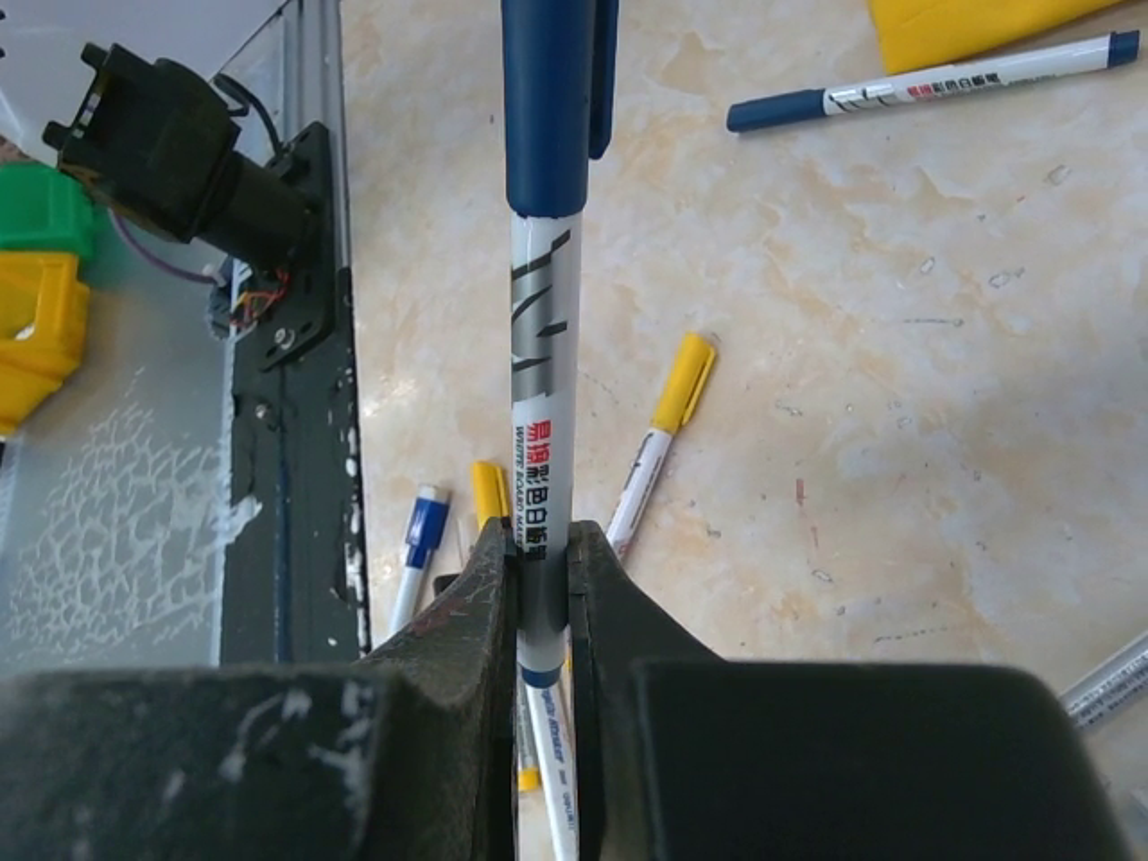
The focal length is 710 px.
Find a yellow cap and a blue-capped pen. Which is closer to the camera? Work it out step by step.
Yellow cap: pixel (695, 354), depth: about 28.1 cm
Blue-capped pen: pixel (433, 503), depth: about 33.8 cm
Depths: 28.1 < 33.8
Answer: yellow cap
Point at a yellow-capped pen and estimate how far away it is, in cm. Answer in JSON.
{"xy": [678, 399], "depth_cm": 28.0}
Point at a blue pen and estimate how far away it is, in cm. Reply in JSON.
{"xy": [560, 43], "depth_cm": 8.0}
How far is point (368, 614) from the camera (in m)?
0.357
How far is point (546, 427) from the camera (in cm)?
11.0
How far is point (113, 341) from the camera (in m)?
0.640
